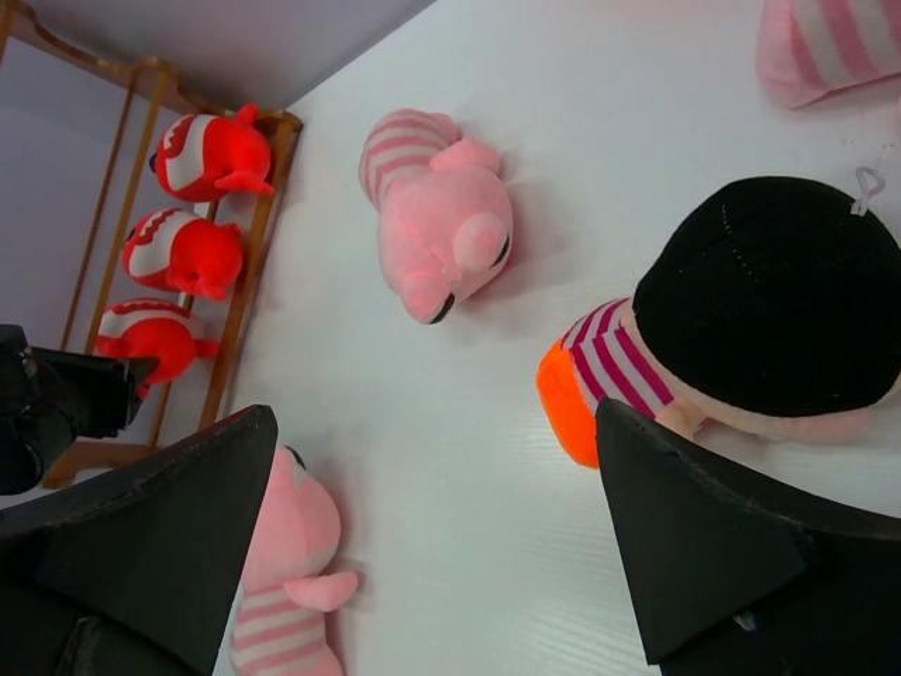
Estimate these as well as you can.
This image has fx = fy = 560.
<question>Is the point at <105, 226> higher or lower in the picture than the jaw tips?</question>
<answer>higher</answer>
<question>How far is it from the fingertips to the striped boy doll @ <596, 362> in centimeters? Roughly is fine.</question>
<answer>13</answer>
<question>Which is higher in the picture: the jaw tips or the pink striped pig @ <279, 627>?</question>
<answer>the jaw tips</answer>
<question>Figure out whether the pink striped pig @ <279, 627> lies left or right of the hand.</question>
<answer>left</answer>
